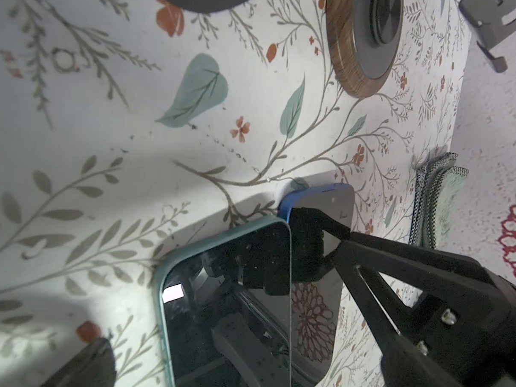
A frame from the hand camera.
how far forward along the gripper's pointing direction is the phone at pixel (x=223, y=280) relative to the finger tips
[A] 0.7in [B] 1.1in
[B] 1.1in
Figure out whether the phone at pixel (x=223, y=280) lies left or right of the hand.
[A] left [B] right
[A] left
